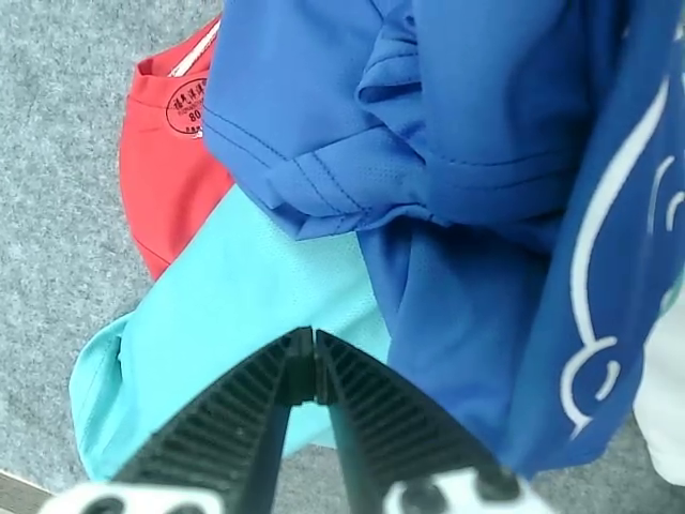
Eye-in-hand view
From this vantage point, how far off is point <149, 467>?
81 mm
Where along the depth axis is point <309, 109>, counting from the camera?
167 mm
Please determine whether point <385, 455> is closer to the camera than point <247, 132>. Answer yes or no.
yes
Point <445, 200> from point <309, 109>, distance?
68 mm
